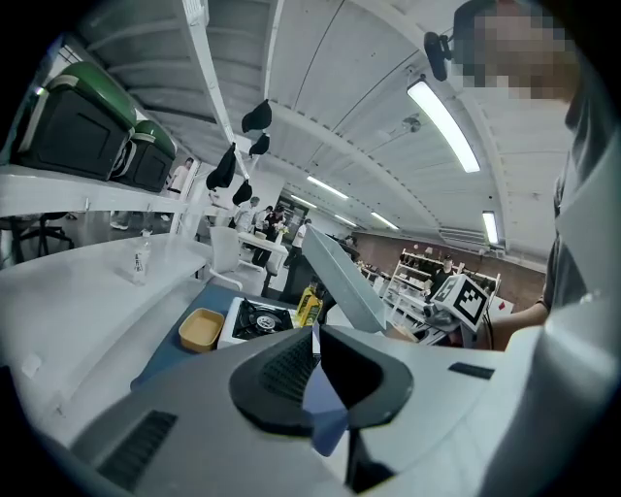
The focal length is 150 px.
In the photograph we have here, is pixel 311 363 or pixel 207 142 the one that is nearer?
pixel 311 363

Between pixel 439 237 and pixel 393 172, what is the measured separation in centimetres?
282.3

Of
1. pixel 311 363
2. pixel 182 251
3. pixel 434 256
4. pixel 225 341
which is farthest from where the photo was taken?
pixel 434 256

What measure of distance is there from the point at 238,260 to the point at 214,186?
36.04 inches

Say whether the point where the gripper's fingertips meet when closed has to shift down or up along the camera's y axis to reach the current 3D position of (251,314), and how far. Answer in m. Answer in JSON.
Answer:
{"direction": "down", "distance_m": 0.186}

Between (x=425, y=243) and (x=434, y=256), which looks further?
(x=425, y=243)

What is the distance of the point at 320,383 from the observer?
0.376 metres

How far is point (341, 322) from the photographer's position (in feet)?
7.273

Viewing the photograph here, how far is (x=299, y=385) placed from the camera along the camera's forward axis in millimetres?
77

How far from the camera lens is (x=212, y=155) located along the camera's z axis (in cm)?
96.4

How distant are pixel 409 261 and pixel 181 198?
533.8 centimetres

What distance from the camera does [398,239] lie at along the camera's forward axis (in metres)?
4.716

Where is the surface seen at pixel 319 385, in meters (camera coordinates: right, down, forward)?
(0.020, 0.432, 0.367)

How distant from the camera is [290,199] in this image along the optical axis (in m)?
4.568

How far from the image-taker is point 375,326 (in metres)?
0.169

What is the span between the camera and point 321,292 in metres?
0.514

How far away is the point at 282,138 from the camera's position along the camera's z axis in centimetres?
263.8

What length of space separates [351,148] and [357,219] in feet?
9.183

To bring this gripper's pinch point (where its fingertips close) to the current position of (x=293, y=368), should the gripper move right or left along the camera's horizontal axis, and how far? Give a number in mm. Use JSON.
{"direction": "left", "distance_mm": 20}

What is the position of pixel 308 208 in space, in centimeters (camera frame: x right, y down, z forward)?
(-16.9, -136.5, 463.2)

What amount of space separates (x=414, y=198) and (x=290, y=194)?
11.563ft

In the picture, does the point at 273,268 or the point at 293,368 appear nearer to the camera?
the point at 293,368

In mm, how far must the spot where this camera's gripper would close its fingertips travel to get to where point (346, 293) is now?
92

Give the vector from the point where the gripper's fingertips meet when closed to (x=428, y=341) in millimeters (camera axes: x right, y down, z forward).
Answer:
(170, 88, 60)

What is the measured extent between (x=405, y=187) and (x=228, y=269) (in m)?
3.484

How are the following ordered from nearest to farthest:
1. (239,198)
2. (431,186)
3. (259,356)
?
(259,356), (239,198), (431,186)

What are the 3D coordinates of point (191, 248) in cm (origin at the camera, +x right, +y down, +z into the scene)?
(-111.1, -2.1, 111.5)
